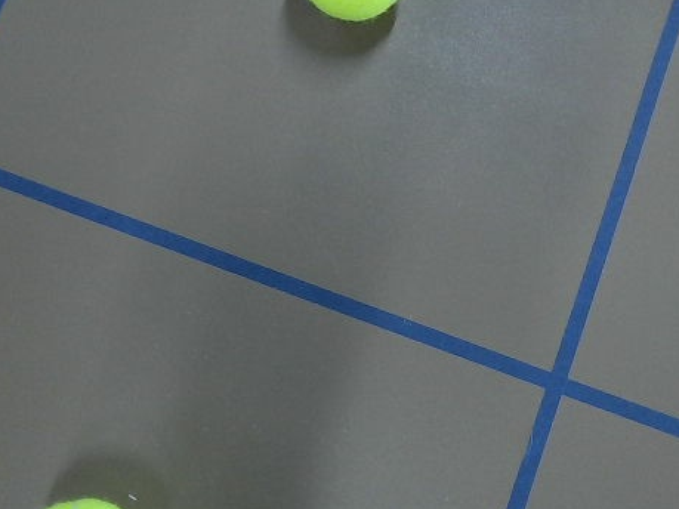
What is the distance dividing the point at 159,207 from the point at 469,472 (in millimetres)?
239

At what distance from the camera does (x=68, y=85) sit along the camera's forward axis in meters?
0.42

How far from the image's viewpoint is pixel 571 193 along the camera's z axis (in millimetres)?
408

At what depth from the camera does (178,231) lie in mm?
411

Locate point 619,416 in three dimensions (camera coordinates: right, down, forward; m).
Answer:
(0.163, 0.094, 0.396)

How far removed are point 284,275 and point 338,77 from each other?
0.13m

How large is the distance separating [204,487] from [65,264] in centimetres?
15.3

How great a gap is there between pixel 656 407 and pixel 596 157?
15.2 cm

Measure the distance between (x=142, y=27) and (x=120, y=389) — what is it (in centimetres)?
22.0

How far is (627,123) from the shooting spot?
1.350 feet

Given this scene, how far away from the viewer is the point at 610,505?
0.39m

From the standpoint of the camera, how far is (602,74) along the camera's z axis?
415 millimetres

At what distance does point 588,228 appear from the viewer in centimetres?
40.6

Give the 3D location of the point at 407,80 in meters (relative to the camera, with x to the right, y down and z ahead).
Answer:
(0.042, -0.108, 0.417)

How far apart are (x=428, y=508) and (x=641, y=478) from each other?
0.408ft

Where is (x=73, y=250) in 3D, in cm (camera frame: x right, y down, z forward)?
(-15.7, -0.2, 41.1)

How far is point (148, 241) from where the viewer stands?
0.41m

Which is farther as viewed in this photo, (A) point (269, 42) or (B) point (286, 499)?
(A) point (269, 42)

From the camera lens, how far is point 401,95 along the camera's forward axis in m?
0.42
